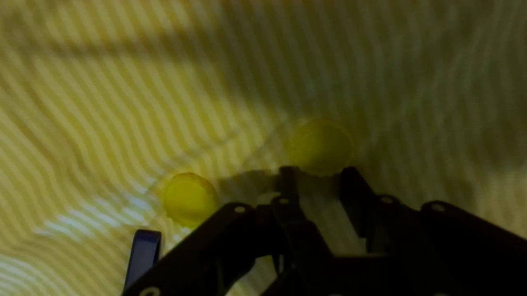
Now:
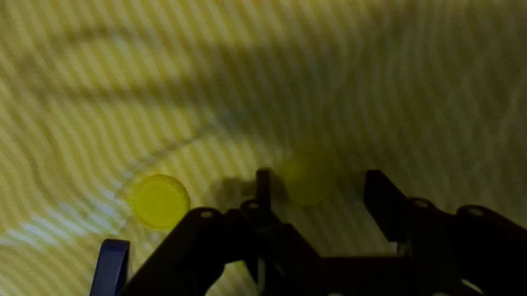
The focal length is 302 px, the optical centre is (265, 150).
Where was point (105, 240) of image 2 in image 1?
[138, 230]
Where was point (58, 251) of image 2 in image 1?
[93, 241]
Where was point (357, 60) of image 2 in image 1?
[406, 62]
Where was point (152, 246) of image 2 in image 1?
[183, 238]
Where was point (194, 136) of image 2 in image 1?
[228, 136]
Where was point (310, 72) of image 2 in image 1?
[354, 73]
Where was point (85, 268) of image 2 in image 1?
[119, 256]
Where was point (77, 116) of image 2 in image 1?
[109, 113]
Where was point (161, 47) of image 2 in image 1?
[196, 44]
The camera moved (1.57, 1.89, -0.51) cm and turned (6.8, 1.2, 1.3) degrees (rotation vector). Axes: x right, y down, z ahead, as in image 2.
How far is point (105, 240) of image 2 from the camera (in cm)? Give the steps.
Same point in image 1: (138, 230)
Lens distortion: small
With the camera's turn undone = (138, 230) rotated by (-6.8, -1.2, -1.3) degrees = (127, 274)
Shift in y = 274 − 240 = 34 px
Pixels from centre = 274 − 150 = 124 px
Depth = (focal length × move down − pixels from centre × move ahead) ÷ shift = (302 × 1.89 − 124 × (-0.51)) ÷ 34 = (570.78 − (-63.24)) ÷ 34 = 634.02 ÷ 34 = 18.6 cm
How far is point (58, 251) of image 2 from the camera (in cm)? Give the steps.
Same point in image 1: (93, 241)
Lens distortion: small
With the camera's turn undone = (93, 241) rotated by (-6.8, -1.2, -1.3) degrees = (79, 287)
Shift in y = 287 − 251 = 36 px
Pixels from centre = 287 − 150 = 137 px
Depth = (focal length × move down − pixels from centre × move ahead) ÷ shift = (302 × 1.89 − 137 × (-0.51)) ÷ 36 = (570.78 − (-69.87)) ÷ 36 = 640.65 ÷ 36 = 17.8 cm
